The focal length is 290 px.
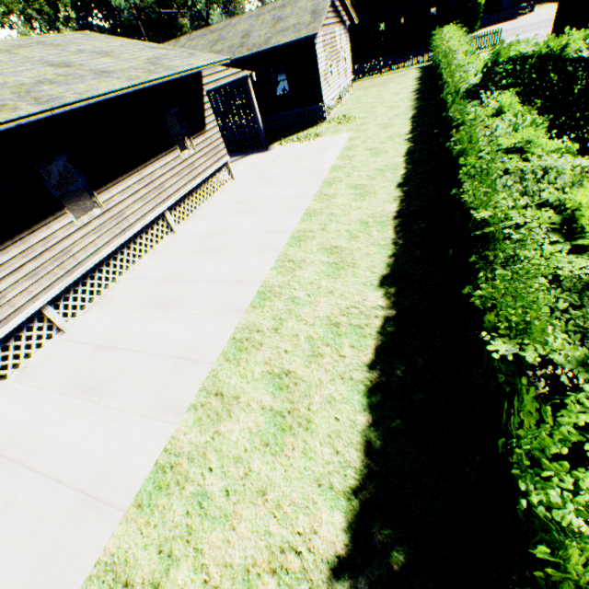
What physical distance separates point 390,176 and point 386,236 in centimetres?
404

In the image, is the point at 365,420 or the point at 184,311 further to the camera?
the point at 184,311

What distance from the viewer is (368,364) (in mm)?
4992

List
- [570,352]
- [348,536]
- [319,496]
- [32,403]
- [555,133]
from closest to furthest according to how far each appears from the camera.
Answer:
[570,352] < [348,536] < [319,496] < [32,403] < [555,133]

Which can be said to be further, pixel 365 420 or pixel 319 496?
pixel 365 420

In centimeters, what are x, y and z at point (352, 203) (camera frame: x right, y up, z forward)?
(189, 297, 966)

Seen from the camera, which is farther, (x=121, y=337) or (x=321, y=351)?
(x=121, y=337)

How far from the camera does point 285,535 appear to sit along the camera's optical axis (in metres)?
3.51

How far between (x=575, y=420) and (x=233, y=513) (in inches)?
150

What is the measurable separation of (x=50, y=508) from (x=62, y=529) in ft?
1.58

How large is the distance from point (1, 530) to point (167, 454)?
2529 mm

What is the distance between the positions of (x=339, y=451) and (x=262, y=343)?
8.29 feet

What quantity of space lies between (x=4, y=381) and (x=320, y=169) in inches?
486

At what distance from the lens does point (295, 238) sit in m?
8.80

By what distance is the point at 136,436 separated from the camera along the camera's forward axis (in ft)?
16.4

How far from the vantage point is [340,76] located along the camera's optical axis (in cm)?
2206

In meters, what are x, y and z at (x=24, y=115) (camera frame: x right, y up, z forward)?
(-5.29, 3.50, 5.77)

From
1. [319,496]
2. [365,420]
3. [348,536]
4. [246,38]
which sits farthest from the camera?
[246,38]

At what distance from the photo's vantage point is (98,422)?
5.38m

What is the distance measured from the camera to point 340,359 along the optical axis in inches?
205

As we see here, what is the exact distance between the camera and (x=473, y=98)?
8.02 meters

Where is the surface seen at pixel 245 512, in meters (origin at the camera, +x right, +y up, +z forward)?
(-0.63, -2.80, 3.79)

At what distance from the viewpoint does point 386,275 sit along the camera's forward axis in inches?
260
